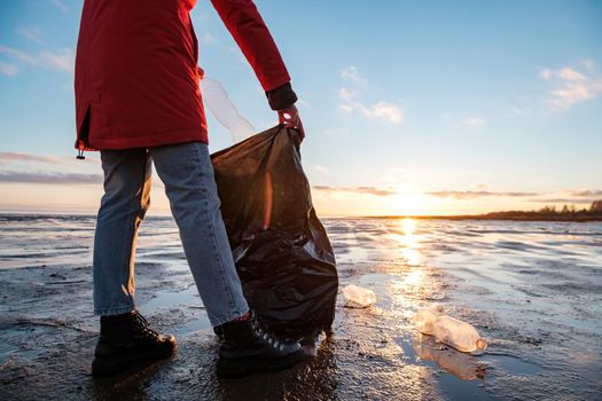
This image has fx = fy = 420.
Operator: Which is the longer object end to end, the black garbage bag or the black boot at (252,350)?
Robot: The black garbage bag
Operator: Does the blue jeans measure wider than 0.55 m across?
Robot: No
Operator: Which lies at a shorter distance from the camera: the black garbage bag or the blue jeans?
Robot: The blue jeans
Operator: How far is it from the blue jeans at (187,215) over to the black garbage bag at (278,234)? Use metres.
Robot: 0.33 m
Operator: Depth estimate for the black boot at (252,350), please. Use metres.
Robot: 1.20 m
